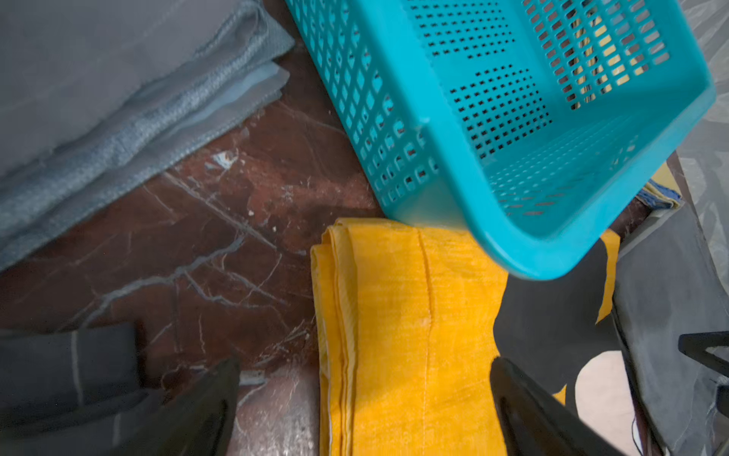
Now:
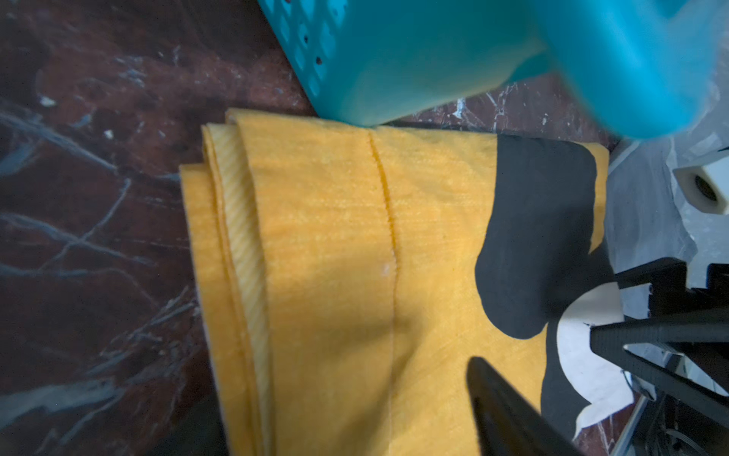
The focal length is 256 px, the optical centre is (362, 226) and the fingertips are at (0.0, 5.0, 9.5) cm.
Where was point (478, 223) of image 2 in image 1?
[494, 294]
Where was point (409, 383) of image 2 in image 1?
[438, 407]
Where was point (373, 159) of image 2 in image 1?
[420, 249]
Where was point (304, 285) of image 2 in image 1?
[377, 326]
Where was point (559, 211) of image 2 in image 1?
[569, 287]
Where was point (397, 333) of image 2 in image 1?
[429, 366]
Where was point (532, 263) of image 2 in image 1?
[544, 329]
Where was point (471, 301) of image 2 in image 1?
[491, 354]
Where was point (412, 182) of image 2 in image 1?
[445, 264]
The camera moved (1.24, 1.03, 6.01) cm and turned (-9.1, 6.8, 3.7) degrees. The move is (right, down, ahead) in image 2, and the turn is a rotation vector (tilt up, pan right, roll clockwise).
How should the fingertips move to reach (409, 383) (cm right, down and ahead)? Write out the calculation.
In image 1: (438, 407)
Lens distortion: small, but non-square pixels can throw off triangulation
Estimated depth ≈ 10.8 cm
Right of the camera ≈ 2.0 cm
Down from the camera ≈ 6.2 cm
Offset = (right, down, depth) − fingertips = (2.0, 6.2, 10.8) − (0.0, 5.0, 9.5) = (2.0, 1.2, 1.3) cm
Between the fingers? maybe
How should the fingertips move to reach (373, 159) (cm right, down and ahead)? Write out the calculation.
In image 1: (420, 249)
Lens distortion: small, but non-square pixels can throw off triangulation
Estimated depth ≈ 10.0 cm
Right of the camera ≈ 0.4 cm
Down from the camera ≈ -2.4 cm
Offset = (right, down, depth) − fingertips = (0.4, -2.4, 10.0) − (0.0, 5.0, 9.5) = (0.4, -7.4, 0.5) cm
Between the fingers? no
